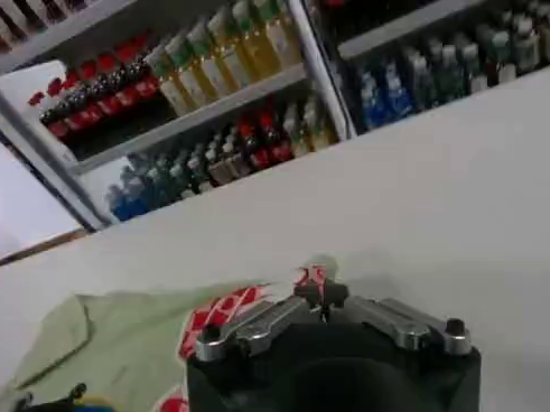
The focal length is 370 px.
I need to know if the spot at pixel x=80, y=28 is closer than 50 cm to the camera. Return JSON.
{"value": false}
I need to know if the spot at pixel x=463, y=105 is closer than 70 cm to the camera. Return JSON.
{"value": true}
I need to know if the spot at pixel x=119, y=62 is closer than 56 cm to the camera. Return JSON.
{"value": false}
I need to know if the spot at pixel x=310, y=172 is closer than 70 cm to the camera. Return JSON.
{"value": true}
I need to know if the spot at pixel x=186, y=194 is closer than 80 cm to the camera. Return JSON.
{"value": false}
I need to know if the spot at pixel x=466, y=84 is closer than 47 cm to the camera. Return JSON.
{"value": false}
